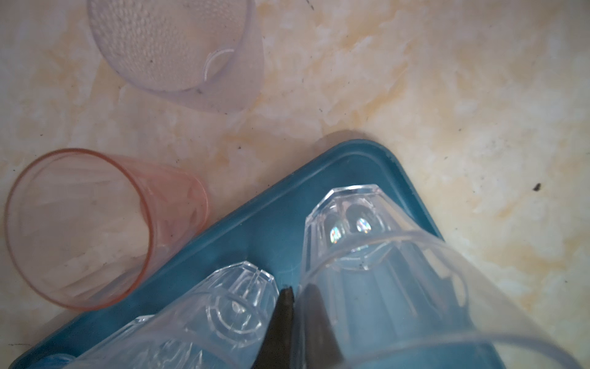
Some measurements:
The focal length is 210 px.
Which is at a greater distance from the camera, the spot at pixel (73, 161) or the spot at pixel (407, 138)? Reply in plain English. That's the spot at pixel (407, 138).
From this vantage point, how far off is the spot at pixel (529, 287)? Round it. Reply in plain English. That's 7 in.
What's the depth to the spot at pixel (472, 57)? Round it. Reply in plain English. I'd say 6 in.
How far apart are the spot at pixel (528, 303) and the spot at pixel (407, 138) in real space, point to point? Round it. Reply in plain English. My estimate is 7 in.
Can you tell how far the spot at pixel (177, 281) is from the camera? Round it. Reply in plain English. That's 7 in.
